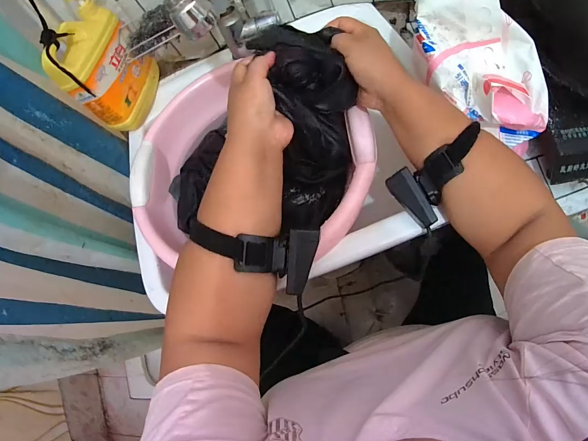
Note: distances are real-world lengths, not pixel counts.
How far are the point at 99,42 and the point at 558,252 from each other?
61.3 centimetres

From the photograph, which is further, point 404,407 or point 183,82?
point 183,82

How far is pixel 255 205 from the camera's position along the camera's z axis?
0.325 meters

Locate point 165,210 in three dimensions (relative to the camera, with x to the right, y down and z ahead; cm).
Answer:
(-19.4, -1.3, 48.0)

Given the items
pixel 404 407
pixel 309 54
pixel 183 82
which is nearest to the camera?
pixel 404 407

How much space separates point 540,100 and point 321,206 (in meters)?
0.331

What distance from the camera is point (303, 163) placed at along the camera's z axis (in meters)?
0.417

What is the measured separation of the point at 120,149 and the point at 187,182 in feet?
0.471

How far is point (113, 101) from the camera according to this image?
44.1cm

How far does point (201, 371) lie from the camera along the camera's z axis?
27.4cm

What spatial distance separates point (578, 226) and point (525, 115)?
53.8 cm

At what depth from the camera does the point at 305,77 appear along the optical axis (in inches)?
14.38

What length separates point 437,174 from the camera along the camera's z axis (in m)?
0.323

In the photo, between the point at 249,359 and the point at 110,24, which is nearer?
the point at 249,359

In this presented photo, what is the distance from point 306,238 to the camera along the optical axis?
33.7 centimetres

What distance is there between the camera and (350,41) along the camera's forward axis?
33.1 cm

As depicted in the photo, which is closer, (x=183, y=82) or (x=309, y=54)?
(x=309, y=54)

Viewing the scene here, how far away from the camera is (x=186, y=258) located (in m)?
0.321

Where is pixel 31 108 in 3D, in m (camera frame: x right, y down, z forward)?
(-0.348, -0.140, 0.323)

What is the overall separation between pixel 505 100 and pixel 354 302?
3.183 feet

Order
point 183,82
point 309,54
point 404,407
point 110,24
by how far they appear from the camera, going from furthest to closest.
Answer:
point 183,82 → point 110,24 → point 309,54 → point 404,407

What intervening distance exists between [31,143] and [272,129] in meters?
0.347

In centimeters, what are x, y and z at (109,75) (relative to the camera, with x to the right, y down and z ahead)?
(-27.8, -21.1, 41.3)
